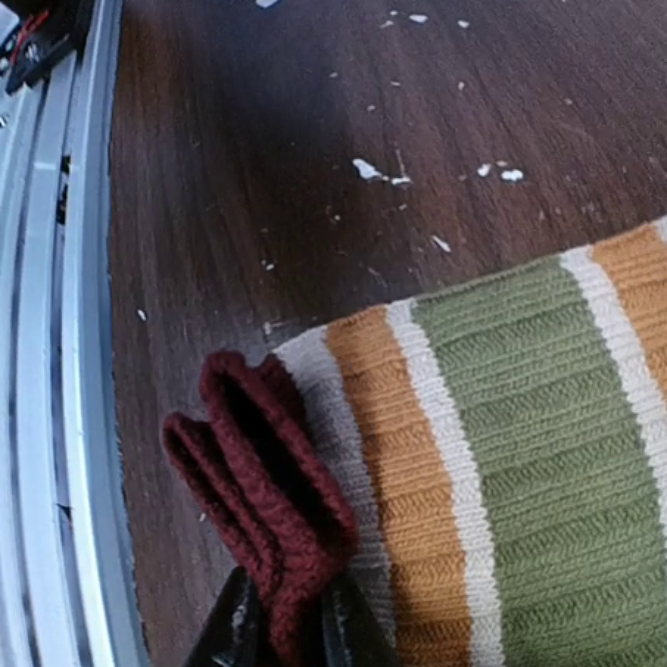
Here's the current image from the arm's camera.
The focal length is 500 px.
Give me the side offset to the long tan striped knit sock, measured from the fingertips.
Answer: 43 mm right
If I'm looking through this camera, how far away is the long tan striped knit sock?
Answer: 81 mm
